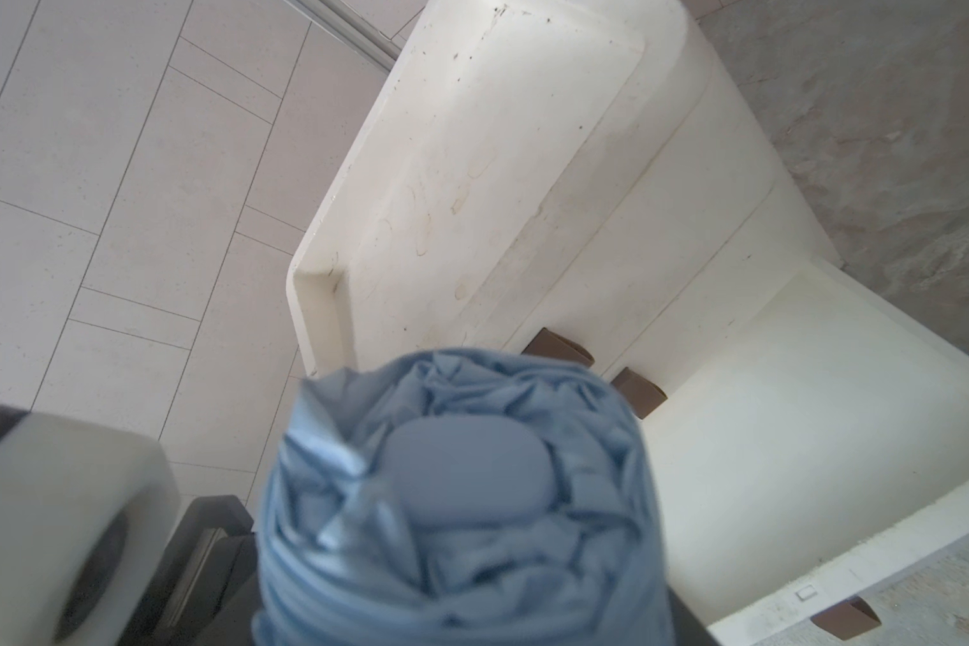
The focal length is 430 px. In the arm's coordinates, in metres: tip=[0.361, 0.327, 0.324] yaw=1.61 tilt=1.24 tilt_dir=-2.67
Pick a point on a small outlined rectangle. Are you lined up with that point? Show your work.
Small outlined rectangle: pixel (807, 591)
Spot straight below the gripper: (803, 572)
Error right in the image ~ 0.000 m
Error up in the image ~ -0.008 m
Image right, in the arm's axes = (cos(yaw), sin(yaw)) = (cos(1.61), sin(1.61)) = (-0.039, 0.999)
Image up, in the arm's axes = (-sin(yaw), cos(yaw)) = (-0.999, -0.039)
Move = error right * image right + error up * image up = 0.000 * (-0.039, 0.999) + (-0.008) * (-0.999, -0.039) = (0.008, 0.000) m
Target = tip + move = (0.361, 0.327) + (0.008, 0.000) = (0.369, 0.327) m
Distance to move = sqrt(0.008**2 + 0.000**2) = 0.008 m
Lined up (within 0.02 m)? 0.008 < 0.02, so yes
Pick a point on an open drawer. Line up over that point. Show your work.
Open drawer: pixel (820, 409)
Spot straight below the gripper: (803, 572)
Error right in the image ~ 0.022 m
Error up in the image ~ 0.089 m
Image right, in the arm's axes = (cos(yaw), sin(yaw)) = (cos(1.61), sin(1.61)) = (-0.039, 0.999)
Image up, in the arm's axes = (-sin(yaw), cos(yaw)) = (-0.999, -0.039)
Move = error right * image right + error up * image up = 0.022 * (-0.039, 0.999) + 0.089 * (-0.999, -0.039) = (-0.090, 0.019) m
Target = tip + move = (0.361, 0.327) + (-0.090, 0.019) = (0.271, 0.346) m
Distance to move = sqrt((-0.090)**2 + 0.019**2) = 0.092 m
Lined up before the move (within 0.02 m)? 0.092 >= 0.02, so no
